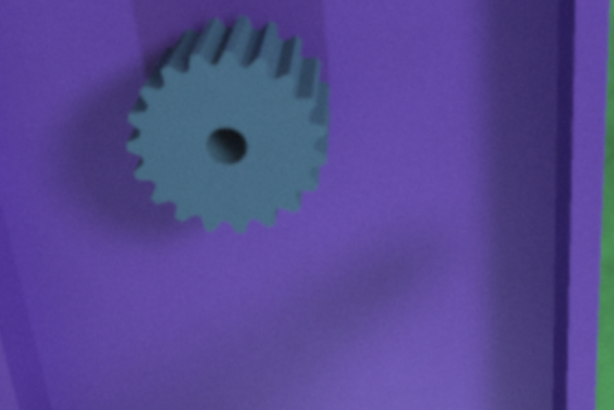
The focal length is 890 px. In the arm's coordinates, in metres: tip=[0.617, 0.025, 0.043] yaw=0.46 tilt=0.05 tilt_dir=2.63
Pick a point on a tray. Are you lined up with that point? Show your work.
Tray: at (420, 45)
Spot straight below the gripper: (284, 186)
Error right in the picture ≈ 0.021 m
Error up in the picture ≈ 0.016 m
Picture right, in the arm's axes = (cos(yaw), sin(yaw)) = (cos(0.46), sin(0.46)) = (0.896, 0.444)
Picture up, in the arm's axes = (-sin(yaw), cos(yaw)) = (-0.444, 0.896)
Move = error right · picture right + error up · picture up = 0.021 · (0.896, 0.444) + 0.016 · (-0.444, 0.896) = (0.012, 0.024) m
Target = tip + move = (0.617, 0.025) + (0.012, 0.024) = (0.629, 0.049) m
Length of the move = √(0.012² + 0.024²) = 0.027 m
Lined up (within 0.02 m)? 0.027 ≥ 0.02, so no
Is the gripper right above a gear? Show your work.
Gear: at (241, 102)
Spot straight below the gripper: (284, 186)
Error right in the picture ≈ -0.005 m
Error up in the picture ≈ 0.014 m
Picture right, in the arm's axes = (cos(yaw), sin(yaw)) = (cos(0.46), sin(0.46)) = (0.896, 0.444)
Picture up, in the arm's axes = (-sin(yaw), cos(yaw)) = (-0.444, 0.896)
Move = error right · picture right + error up · picture up = -0.005 · (0.896, 0.444) + 0.014 · (-0.444, 0.896) = (-0.011, 0.010) m
Target = tip + move = (0.617, 0.025) + (-0.011, 0.010) = (0.606, 0.035) m
Length of the move = √((-0.011)² + 0.010²) = 0.015 m
Lined up (within 0.02 m)? 0.015 < 0.02, so yes
